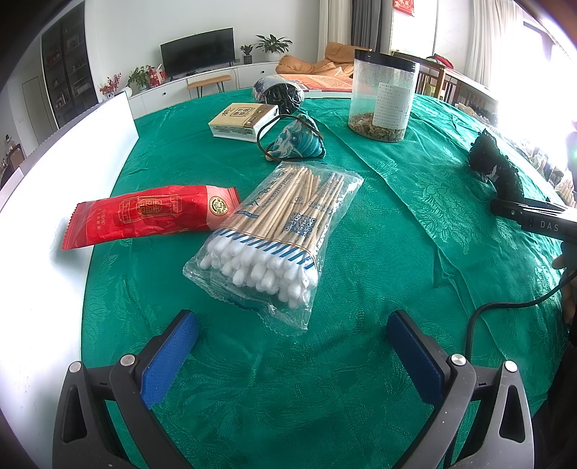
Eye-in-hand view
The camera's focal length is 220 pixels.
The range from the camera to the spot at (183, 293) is 11.5 centimetres.
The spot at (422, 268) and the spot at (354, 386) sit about 8.7 centimetres from each other.
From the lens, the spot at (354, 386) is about 8.7 centimetres away.
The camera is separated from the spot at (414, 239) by 14.3 centimetres.
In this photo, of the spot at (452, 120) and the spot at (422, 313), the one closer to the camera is the spot at (422, 313).
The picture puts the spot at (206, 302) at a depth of 11.3 centimetres.
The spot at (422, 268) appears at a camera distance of 12.8 centimetres.
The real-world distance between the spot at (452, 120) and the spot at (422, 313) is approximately 54.2 centimetres.
